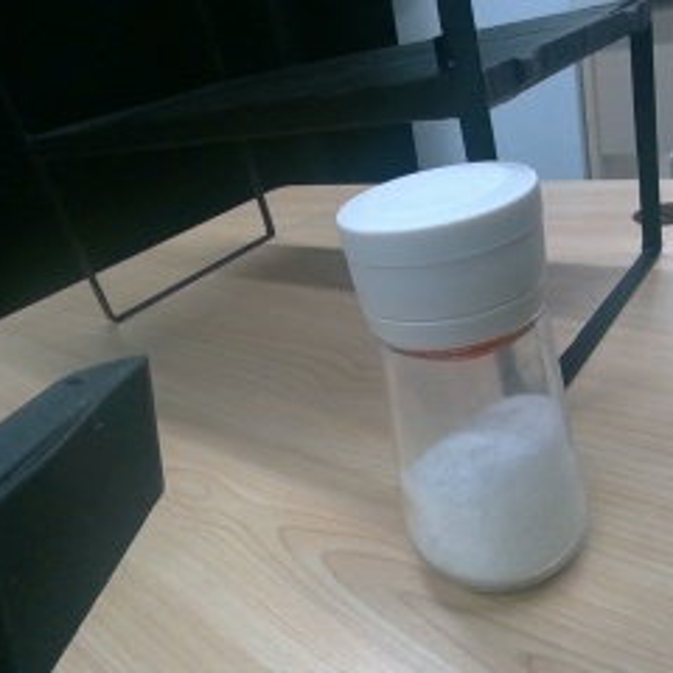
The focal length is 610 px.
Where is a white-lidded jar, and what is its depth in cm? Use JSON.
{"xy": [438, 231], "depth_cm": 15.0}
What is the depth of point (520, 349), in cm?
17.5
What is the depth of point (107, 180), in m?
1.31
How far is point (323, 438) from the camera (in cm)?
31.7
